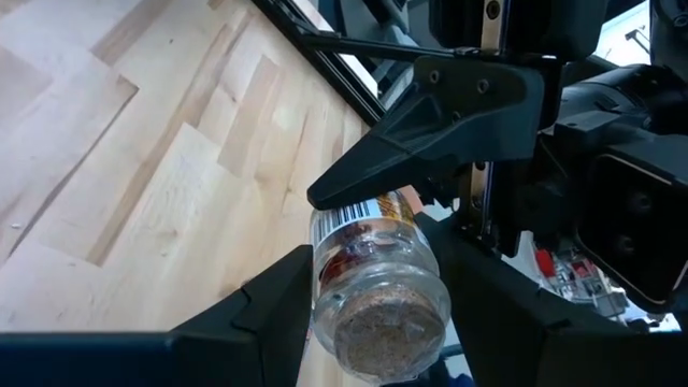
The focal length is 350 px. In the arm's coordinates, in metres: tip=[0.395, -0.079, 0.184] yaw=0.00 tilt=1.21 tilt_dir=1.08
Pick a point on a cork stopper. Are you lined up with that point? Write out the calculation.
Cork stopper: pixel (390, 321)
Going straight down, the gripper lands at: (379, 257)
Error right in the image ≈ -0.014 m (as if seen from straight overhead; perspective puts the point's pixel right of the landing spot)
Error up in the image ≈ -0.025 m
Image right, in the arm's axes = (cos(yaw), sin(yaw)) = (cos(0.00), sin(0.00)) = (1.000, 0.000)
Image up, in the arm's axes = (-sin(yaw), cos(yaw)) = (0.000, 1.000)
Move = error right * image right + error up * image up = -0.014 * (1.000, 0.000) + (-0.025) * (0.000, 1.000) = (-0.014, -0.025) m
New position = tip + move = (0.395, -0.079) + (-0.014, -0.025) = (0.381, -0.104) m
Length of the move = sqrt((-0.014)^2 + (-0.025)^2) = 0.029 m
Lined up (within 0.02 m)? 0.029 >= 0.02, so no
